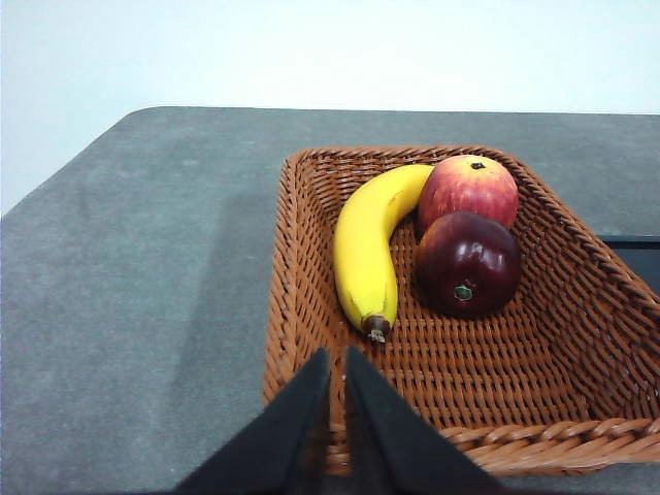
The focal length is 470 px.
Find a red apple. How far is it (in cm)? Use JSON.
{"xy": [470, 183], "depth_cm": 32.9}
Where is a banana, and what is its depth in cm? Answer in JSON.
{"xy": [365, 277], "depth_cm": 28.4}
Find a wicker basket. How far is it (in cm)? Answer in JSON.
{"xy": [541, 387], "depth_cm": 26.4}
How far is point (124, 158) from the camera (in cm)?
54.6
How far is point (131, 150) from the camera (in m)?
0.57
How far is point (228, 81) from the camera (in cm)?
70.3
